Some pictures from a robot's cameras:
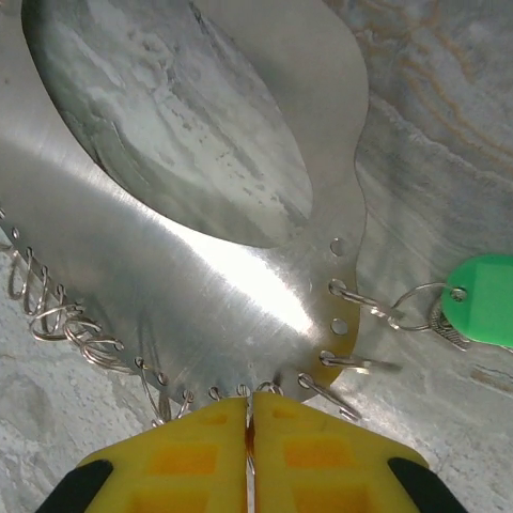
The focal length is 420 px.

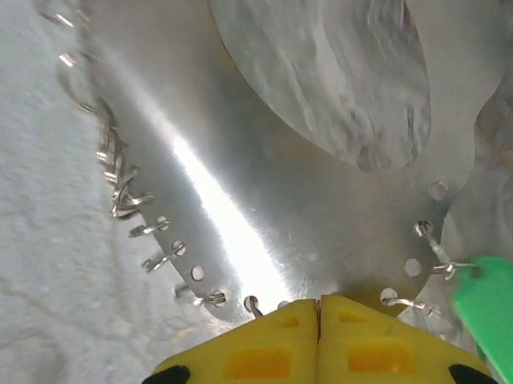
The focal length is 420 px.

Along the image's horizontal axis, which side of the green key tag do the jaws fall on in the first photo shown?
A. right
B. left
B
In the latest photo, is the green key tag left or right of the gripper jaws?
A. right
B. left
A
